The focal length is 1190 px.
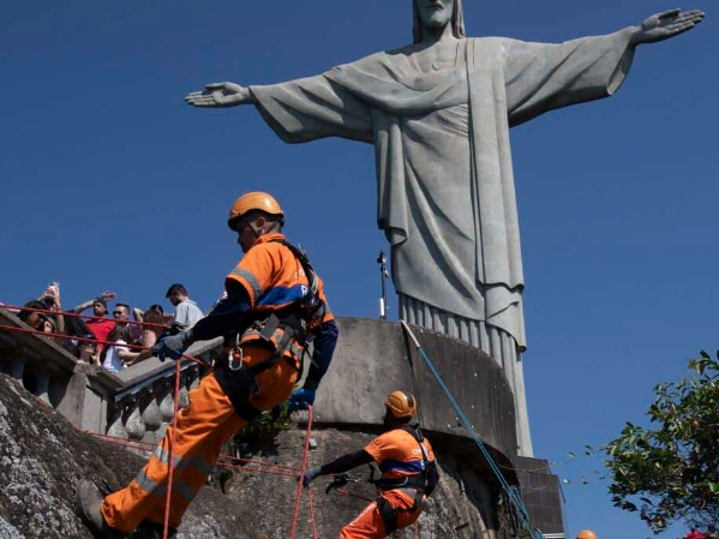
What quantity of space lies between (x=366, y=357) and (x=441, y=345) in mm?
907

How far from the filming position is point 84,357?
863 cm

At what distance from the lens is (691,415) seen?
15.2m

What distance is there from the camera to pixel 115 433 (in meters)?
7.42

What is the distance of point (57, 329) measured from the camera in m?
8.58

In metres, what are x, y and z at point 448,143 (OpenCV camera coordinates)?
(1.35, -1.91, 18.09)

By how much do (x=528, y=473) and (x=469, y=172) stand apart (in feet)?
17.9

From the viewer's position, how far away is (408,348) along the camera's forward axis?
32.2 ft

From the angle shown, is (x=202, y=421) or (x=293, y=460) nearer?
(x=202, y=421)

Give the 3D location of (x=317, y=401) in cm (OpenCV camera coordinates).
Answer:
(-33, 103, 930)

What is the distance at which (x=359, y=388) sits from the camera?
9471mm

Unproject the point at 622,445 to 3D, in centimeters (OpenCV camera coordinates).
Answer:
(350, 235, 1575)

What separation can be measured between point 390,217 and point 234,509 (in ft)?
37.2

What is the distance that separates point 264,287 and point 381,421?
436 cm

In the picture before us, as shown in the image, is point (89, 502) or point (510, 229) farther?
point (510, 229)

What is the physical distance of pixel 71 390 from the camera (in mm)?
6981

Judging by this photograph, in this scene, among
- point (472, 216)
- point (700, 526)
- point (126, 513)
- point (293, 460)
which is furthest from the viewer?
point (472, 216)

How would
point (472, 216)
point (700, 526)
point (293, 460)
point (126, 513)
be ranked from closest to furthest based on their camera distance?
1. point (126, 513)
2. point (293, 460)
3. point (700, 526)
4. point (472, 216)

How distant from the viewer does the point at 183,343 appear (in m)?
4.94

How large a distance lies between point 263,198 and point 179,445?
1.29m

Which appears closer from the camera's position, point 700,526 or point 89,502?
point 89,502

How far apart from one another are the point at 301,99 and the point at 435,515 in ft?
36.3

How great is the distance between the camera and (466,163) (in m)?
18.0
